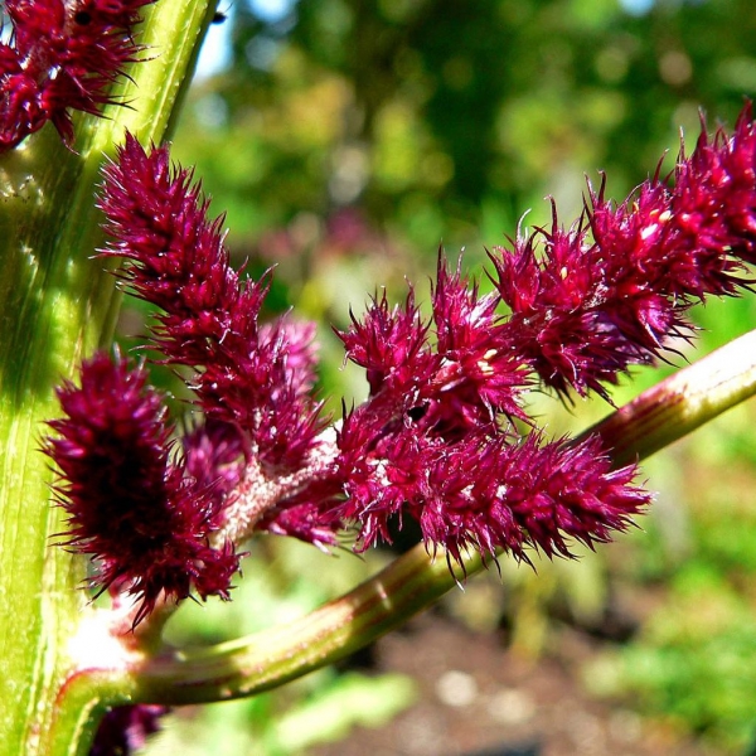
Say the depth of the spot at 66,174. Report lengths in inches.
That's 6.8 inches.

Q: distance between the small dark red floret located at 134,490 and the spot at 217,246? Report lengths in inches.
The distance is about 1.2 inches.

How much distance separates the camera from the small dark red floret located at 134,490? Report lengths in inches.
It's roughly 6.1 inches from the lens.

